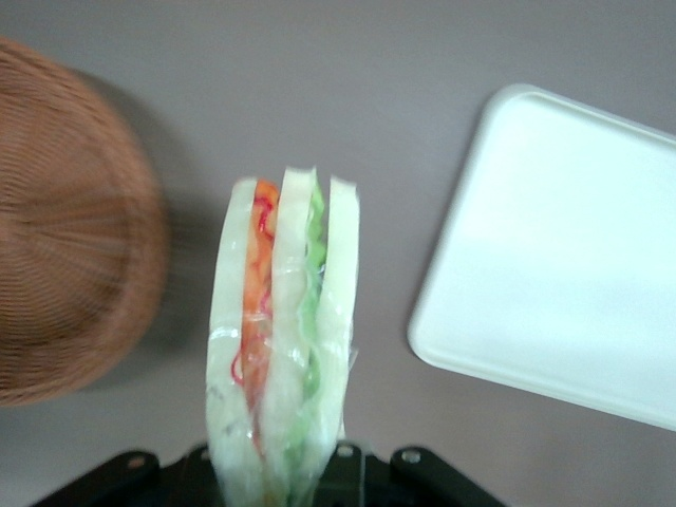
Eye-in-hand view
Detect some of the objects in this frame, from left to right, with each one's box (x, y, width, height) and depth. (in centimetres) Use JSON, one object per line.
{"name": "brown wicker basket", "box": [0, 38, 169, 368], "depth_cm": 35.5}
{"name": "white plastic tray", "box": [409, 86, 267, 344], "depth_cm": 39.6}

